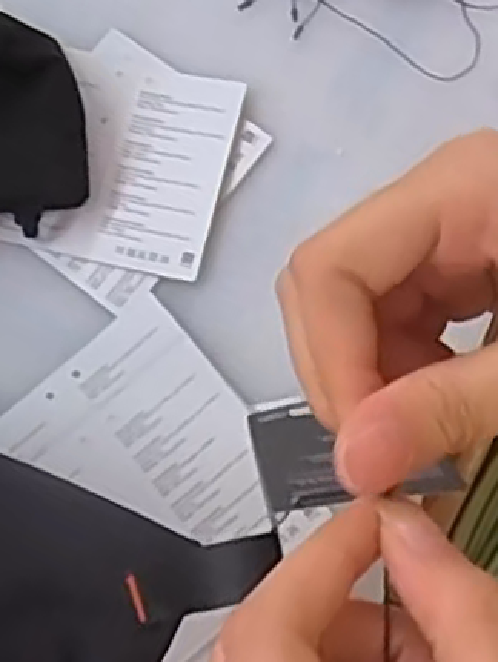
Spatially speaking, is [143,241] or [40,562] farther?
[143,241]

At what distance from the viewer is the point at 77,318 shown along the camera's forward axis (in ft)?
1.31

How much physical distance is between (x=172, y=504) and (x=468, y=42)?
0.23 meters

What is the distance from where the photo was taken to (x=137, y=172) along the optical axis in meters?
0.41

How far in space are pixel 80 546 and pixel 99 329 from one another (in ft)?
0.44

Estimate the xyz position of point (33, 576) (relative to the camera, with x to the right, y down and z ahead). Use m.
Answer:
(-0.059, 0.067, 0.280)

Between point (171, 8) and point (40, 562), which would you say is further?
point (171, 8)

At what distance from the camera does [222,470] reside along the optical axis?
38.1 centimetres

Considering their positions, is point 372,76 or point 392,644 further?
point 372,76

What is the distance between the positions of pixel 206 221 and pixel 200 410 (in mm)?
78

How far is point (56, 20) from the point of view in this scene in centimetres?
42.3

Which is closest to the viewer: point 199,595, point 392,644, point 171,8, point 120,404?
point 392,644

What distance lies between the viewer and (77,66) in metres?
0.42

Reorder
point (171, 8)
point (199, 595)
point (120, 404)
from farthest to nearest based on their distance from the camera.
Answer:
point (171, 8) > point (120, 404) > point (199, 595)

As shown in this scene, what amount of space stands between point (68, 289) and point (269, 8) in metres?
0.15

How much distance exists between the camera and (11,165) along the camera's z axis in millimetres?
388

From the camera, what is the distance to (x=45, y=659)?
26.8 cm

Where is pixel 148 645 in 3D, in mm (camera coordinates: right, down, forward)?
(-26, 82, 268)

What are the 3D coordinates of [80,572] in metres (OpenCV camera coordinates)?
(-0.046, 0.065, 0.277)

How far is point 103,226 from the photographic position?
1.335ft

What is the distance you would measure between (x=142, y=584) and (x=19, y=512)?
1.69 inches

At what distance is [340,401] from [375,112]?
240 mm

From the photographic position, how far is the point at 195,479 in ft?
1.25
